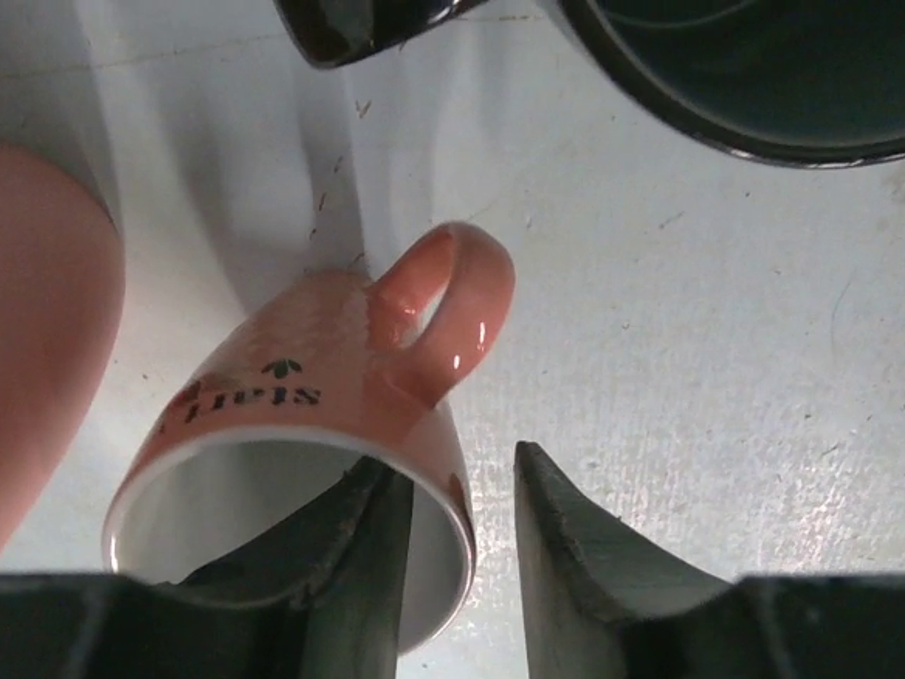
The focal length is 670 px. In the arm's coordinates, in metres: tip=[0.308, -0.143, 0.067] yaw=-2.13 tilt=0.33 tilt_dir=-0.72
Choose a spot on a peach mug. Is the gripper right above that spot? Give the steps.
Peach mug: at (318, 391)
Going straight down, the gripper lands at: (458, 454)
Gap right in the picture ≈ -0.024 m
Gap up in the picture ≈ 0.031 m
Picture right, in the arm's axes = (cos(yaw), sin(yaw)) = (cos(-2.13), sin(-2.13)) = (-0.531, -0.848)
Picture up, in the arm's axes = (-sin(yaw), cos(yaw)) = (0.848, -0.531)
Move = gap right × picture right + gap up × picture up = -0.024 × (-0.531, -0.848) + 0.031 × (0.848, -0.531) = (0.039, 0.004) m
Target = tip + move = (0.308, -0.143) + (0.039, 0.004) = (0.347, -0.139) m
Length of the move = √(0.039² + 0.004²) = 0.039 m
Lined up (within 0.02 m)? 0.039 ≥ 0.02, so no
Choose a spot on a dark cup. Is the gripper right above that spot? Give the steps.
Dark cup: at (815, 84)
Going straight down, the gripper lands at: (458, 454)
Gap right in the picture ≈ 0.053 m
Gap up in the picture ≈ 0.079 m
Picture right, in the arm's axes = (cos(yaw), sin(yaw)) = (cos(-2.13), sin(-2.13)) = (-0.531, -0.848)
Picture up, in the arm's axes = (-sin(yaw), cos(yaw)) = (0.848, -0.531)
Move = gap right × picture right + gap up × picture up = 0.053 × (-0.531, -0.848) + 0.079 × (0.848, -0.531) = (0.039, -0.087) m
Target = tip + move = (0.308, -0.143) + (0.039, -0.087) = (0.347, -0.230) m
Length of the move = √(0.039² + (-0.087)²) = 0.095 m
Lined up (within 0.02 m)? 0.095 ≥ 0.02, so no
